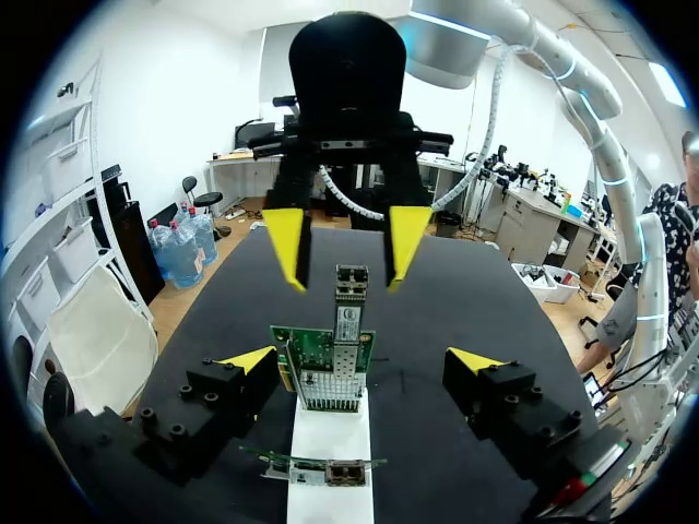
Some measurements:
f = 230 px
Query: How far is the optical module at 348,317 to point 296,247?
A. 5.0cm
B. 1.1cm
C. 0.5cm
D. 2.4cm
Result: A.
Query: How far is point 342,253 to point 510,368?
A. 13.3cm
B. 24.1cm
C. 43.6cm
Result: C.
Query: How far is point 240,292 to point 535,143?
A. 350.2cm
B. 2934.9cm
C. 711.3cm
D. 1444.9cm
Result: A.
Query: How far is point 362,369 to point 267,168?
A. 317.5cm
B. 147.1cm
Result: A.
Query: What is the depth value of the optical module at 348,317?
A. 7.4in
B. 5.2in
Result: B.
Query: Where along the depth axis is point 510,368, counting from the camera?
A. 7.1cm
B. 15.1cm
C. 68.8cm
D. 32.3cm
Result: A.
